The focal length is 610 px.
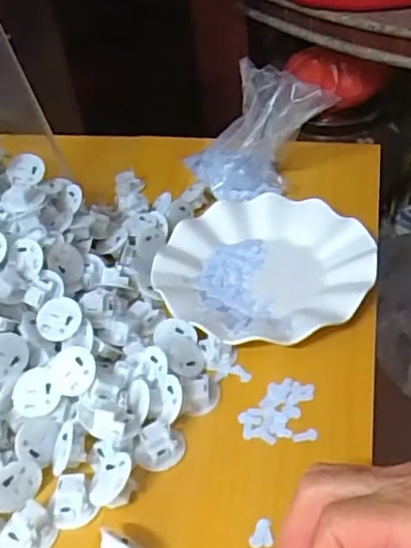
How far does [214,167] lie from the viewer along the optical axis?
657 mm

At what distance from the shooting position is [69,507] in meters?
0.398

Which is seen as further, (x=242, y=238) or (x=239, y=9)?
(x=239, y=9)

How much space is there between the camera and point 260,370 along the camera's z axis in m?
0.468

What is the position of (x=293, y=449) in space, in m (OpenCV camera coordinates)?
(0.059, 0.115, 0.418)

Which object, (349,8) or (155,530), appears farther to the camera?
(349,8)

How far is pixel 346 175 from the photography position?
2.239ft

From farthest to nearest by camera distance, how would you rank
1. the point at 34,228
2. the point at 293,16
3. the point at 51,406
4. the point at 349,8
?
the point at 293,16 → the point at 349,8 → the point at 34,228 → the point at 51,406

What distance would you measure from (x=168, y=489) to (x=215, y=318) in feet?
0.444

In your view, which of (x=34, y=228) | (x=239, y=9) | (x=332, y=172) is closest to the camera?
(x=34, y=228)

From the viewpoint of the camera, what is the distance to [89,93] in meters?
1.274

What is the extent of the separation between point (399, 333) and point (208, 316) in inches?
28.73

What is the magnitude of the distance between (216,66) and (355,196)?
69.9 centimetres

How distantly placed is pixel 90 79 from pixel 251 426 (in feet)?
3.209

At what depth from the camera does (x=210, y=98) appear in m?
1.343

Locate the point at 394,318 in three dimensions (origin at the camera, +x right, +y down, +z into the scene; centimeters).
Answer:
(34.5, 8.0, 111.1)

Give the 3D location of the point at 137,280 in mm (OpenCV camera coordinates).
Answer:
(-56, 4, 525)

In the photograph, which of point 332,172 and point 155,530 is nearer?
point 155,530

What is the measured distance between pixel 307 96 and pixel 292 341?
0.244m

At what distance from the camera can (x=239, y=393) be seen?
457 millimetres

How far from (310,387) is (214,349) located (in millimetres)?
77

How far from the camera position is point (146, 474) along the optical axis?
0.416 meters

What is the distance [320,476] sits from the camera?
305 mm
